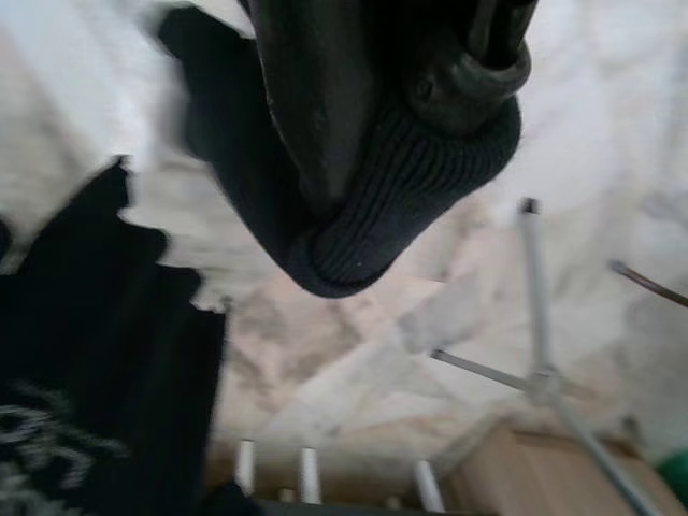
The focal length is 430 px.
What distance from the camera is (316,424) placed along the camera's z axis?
1141 mm

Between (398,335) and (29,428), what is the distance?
2.516 feet

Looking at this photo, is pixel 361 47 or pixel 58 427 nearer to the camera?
pixel 361 47

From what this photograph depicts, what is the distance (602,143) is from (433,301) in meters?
0.458

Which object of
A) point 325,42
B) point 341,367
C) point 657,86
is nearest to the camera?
point 325,42

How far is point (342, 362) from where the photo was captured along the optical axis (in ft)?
3.384

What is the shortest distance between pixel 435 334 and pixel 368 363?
0.583ft

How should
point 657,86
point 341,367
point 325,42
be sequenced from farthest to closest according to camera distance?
point 341,367 > point 657,86 > point 325,42

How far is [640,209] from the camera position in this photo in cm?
90.7

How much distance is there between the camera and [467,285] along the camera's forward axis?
0.953 meters

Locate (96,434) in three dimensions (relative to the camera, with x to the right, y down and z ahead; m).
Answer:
(-0.217, 0.151, 0.374)

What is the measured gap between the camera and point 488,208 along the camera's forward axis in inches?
33.77

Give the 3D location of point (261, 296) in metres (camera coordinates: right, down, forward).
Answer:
(-0.171, 0.069, 0.903)

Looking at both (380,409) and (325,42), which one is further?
(380,409)

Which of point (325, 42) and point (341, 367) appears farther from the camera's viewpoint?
point (341, 367)

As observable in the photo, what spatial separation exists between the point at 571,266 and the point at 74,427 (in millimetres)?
962

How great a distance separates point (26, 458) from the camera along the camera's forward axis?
33.1 cm

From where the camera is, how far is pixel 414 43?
80 millimetres

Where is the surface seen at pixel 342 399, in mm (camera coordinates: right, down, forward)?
(-2, 349, 1100)

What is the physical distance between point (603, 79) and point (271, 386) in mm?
939

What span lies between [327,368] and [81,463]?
70.8 cm

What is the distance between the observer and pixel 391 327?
3.254 feet

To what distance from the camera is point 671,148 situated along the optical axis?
0.848 m
